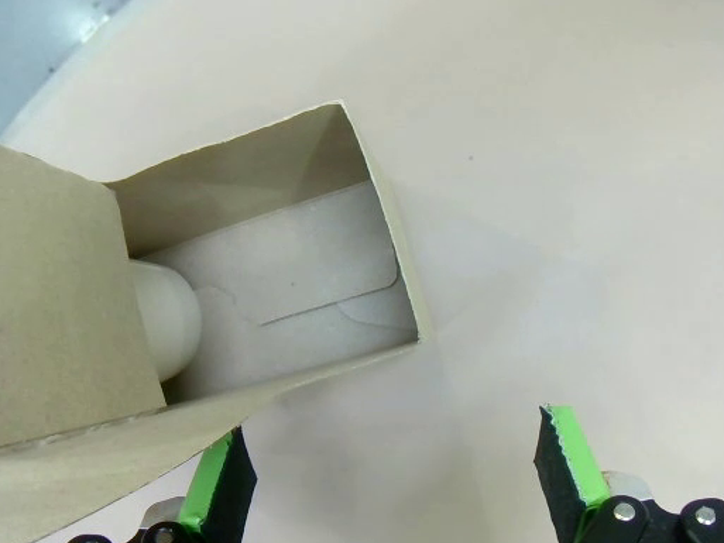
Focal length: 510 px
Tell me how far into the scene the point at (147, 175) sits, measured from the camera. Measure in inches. 6.9 in
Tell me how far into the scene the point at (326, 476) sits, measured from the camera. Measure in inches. 9.4 in
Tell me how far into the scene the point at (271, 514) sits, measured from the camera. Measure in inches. 9.5 in
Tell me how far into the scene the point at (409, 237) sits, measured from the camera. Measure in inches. 9.6 in
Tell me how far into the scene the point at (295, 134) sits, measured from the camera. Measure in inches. 7.0 in
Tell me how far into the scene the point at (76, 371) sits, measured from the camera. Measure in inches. 4.9 in
